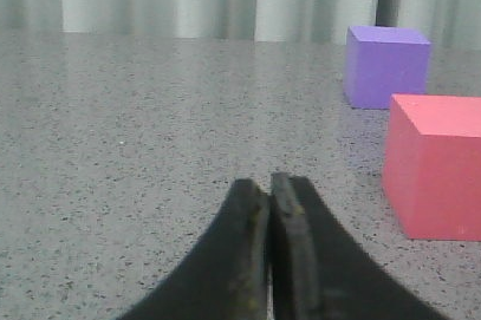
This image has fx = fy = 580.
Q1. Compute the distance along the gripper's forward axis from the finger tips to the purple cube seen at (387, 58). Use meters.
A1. 0.357 meters.

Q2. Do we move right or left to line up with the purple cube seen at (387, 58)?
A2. Right.

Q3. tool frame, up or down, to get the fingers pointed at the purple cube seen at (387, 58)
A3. Down.

